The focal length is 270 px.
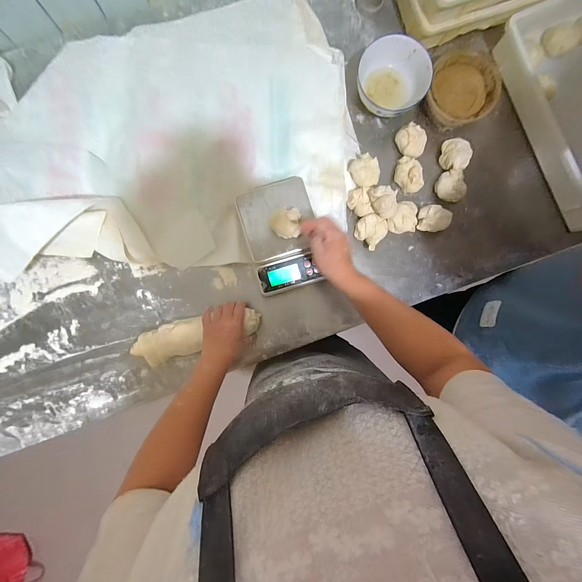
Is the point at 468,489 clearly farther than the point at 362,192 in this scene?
No

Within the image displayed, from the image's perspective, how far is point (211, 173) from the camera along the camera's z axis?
527mm

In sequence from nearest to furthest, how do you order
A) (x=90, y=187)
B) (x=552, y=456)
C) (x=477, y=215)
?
(x=552, y=456) → (x=90, y=187) → (x=477, y=215)

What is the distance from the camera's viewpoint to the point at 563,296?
0.409 m

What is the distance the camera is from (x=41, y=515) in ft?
5.960

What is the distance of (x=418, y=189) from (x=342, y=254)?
302 millimetres

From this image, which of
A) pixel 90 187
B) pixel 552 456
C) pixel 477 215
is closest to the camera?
pixel 552 456

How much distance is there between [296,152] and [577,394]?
24.92 inches

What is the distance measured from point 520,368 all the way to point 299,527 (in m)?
0.493

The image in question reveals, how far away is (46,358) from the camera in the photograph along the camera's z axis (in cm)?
58.3

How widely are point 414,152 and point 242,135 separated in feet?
1.194

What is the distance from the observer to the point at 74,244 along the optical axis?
0.527 meters

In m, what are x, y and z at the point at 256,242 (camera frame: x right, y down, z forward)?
(-0.070, -0.098, 0.546)

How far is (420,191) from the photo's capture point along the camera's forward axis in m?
0.602

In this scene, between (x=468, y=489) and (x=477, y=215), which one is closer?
(x=468, y=489)

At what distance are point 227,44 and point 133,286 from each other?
21.94 inches

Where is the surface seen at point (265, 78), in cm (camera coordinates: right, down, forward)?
(-5.7, -46.8, 59.2)

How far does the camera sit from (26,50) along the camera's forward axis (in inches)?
22.82

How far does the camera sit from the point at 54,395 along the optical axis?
1.893ft

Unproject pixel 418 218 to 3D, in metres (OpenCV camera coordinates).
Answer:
(0.272, -0.155, 0.575)

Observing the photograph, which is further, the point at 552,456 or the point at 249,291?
the point at 249,291

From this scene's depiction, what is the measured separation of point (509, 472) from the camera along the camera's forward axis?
166 millimetres

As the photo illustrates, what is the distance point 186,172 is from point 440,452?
56.6 centimetres
